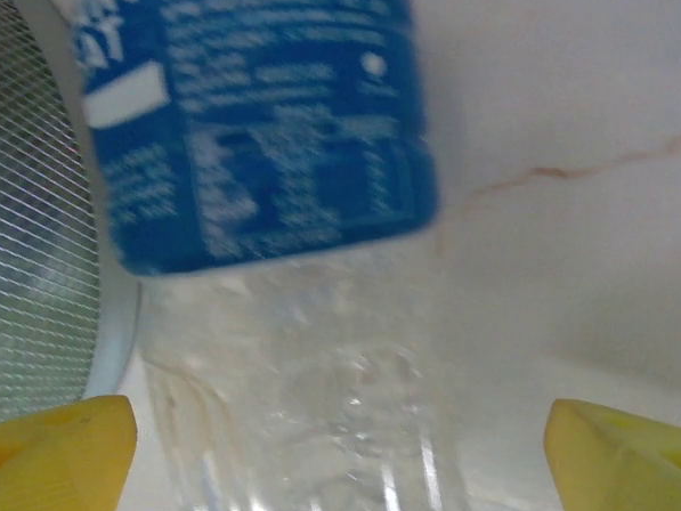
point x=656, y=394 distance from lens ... 4 in
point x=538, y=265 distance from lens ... 4 in
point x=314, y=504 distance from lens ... 6 in
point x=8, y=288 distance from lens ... 4 in
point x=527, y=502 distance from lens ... 5 in
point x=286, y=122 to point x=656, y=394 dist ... 4 in
